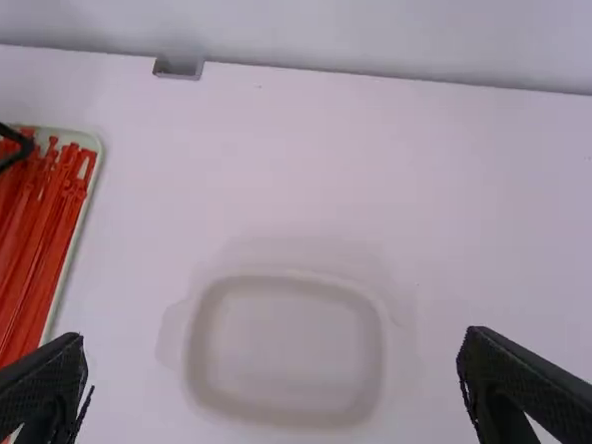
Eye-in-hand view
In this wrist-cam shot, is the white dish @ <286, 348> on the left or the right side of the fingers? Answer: right
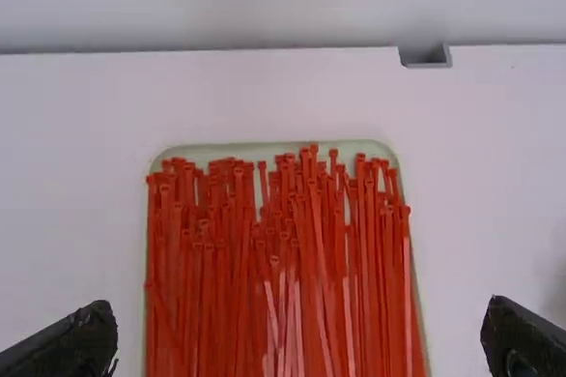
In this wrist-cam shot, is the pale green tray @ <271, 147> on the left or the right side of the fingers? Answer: left
